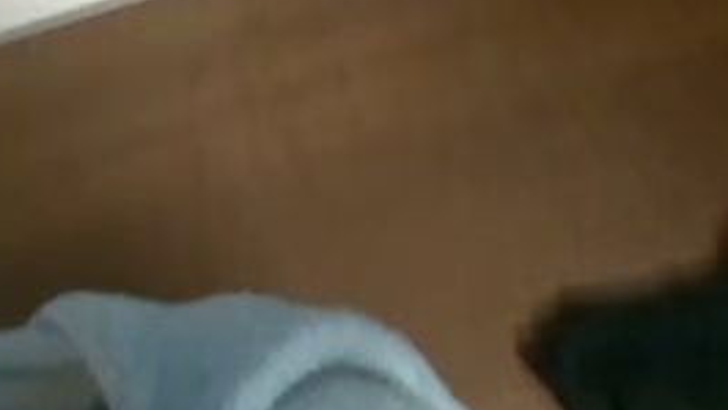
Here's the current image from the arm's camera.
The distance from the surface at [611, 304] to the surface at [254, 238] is 8 in.
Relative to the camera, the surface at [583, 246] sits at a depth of 22 in.
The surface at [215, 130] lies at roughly 23 in from the camera.
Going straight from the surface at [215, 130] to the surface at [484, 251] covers 7 in.
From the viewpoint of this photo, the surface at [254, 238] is 22 in away.
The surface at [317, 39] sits 23 in from the camera.
